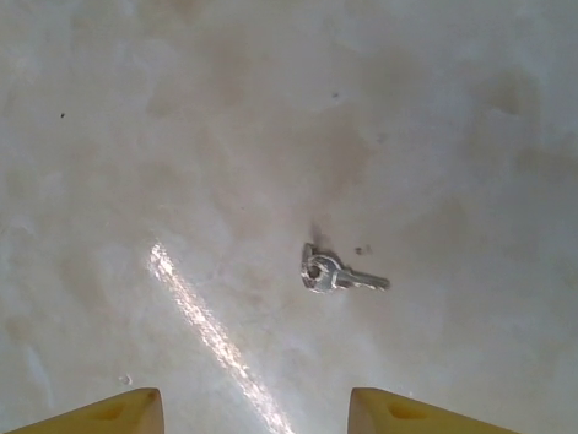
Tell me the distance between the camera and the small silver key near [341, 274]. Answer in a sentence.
In this image, the depth of the small silver key near [341, 274] is roughly 0.17 m.

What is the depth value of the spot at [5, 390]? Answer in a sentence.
Relative to the camera, the spot at [5, 390] sits at a depth of 0.19 m.

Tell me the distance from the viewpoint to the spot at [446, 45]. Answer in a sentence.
The spot at [446, 45] sits 0.16 m from the camera.

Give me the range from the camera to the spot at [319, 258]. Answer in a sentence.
The spot at [319, 258] appears at a camera distance of 0.17 m.

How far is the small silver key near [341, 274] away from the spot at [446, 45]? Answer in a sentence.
distance from the small silver key near [341, 274] to the spot at [446, 45] is roughly 0.08 m

